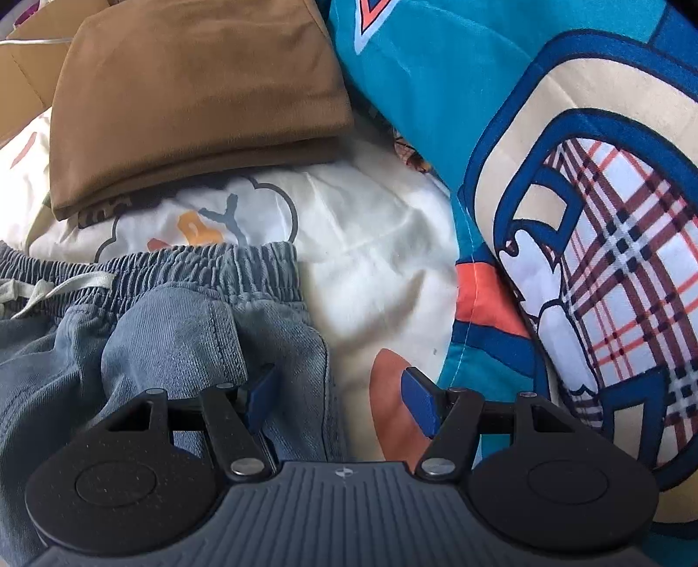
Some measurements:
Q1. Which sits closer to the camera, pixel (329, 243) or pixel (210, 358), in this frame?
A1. Pixel (210, 358)

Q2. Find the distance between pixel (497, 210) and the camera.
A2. 6.3 in

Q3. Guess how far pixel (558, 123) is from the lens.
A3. 4.0 in

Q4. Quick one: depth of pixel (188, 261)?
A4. 7.9 in

